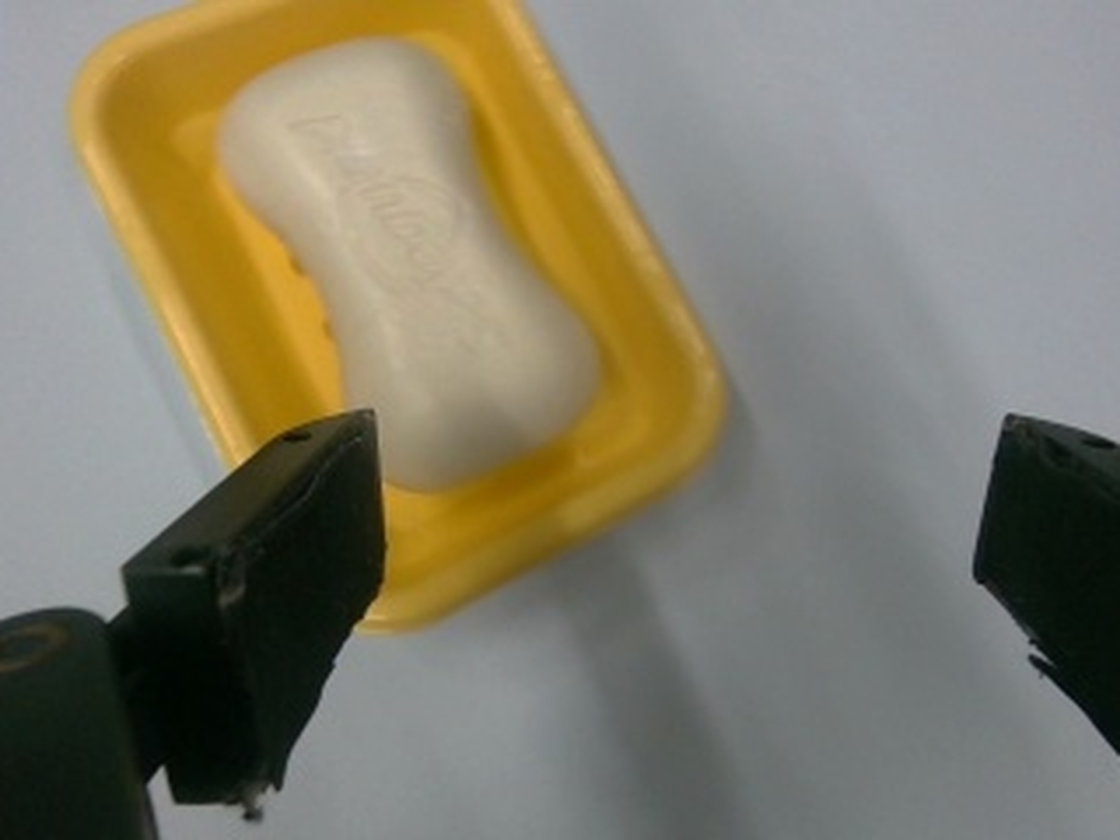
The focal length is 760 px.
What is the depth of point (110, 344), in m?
0.173
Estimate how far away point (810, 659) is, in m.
0.183
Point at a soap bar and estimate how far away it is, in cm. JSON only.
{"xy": [467, 358], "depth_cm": 14.1}
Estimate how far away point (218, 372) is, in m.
0.143
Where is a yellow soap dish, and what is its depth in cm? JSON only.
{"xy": [236, 306], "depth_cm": 16.0}
